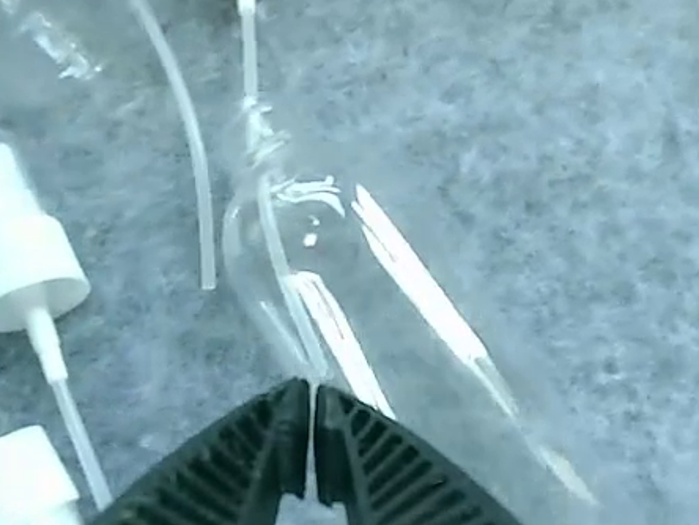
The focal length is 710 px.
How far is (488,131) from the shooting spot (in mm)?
172

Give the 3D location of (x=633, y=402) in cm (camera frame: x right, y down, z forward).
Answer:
(6.1, 3.0, 15.1)

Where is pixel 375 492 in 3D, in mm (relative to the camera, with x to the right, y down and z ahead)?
(4, 32, 99)

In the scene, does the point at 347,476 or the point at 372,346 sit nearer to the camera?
the point at 347,476

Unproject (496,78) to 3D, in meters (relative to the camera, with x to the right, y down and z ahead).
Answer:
(0.037, -0.046, 0.176)

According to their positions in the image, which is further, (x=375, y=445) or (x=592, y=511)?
(x=592, y=511)

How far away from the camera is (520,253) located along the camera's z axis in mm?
162

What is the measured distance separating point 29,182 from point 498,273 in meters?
0.11

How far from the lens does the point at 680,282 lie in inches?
6.26

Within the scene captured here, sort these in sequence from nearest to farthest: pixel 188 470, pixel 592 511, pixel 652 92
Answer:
pixel 188 470 < pixel 592 511 < pixel 652 92

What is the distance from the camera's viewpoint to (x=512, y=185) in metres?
0.17

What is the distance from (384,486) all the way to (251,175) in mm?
91

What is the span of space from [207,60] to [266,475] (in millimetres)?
112

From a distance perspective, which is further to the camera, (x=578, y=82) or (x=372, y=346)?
(x=578, y=82)

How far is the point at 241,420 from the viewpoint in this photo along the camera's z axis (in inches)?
4.52

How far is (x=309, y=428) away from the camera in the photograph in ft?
0.41

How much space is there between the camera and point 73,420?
5.94 inches

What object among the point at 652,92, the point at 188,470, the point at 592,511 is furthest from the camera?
the point at 652,92

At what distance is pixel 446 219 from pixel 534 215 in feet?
0.07

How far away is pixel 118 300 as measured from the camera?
15.9 centimetres

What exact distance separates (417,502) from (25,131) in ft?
0.43

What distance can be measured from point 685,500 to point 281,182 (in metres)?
0.11

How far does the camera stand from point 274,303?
0.16 meters
